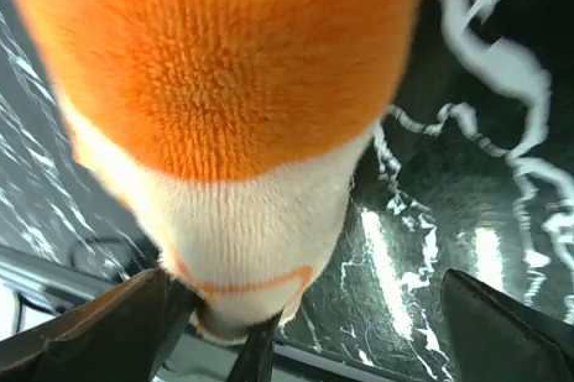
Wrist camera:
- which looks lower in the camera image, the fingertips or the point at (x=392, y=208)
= The fingertips.
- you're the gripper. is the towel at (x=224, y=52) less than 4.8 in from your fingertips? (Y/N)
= Y.
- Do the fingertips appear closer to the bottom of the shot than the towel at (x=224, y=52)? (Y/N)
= Y.
